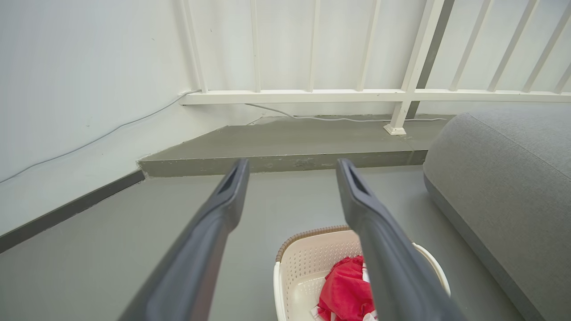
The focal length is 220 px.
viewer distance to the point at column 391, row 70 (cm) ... 101.4
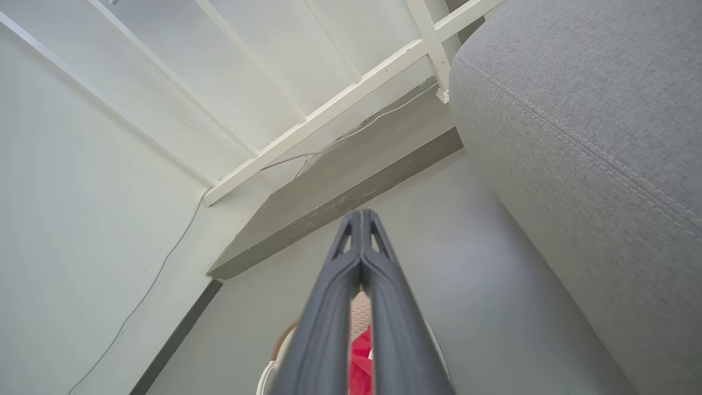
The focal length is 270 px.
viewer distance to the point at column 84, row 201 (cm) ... 71.7
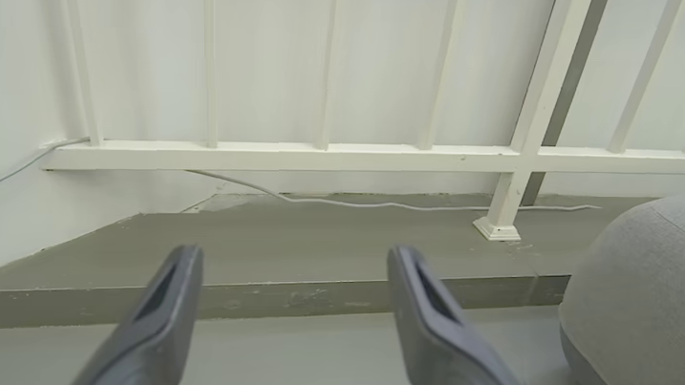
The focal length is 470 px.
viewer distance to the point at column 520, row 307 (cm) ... 90.8
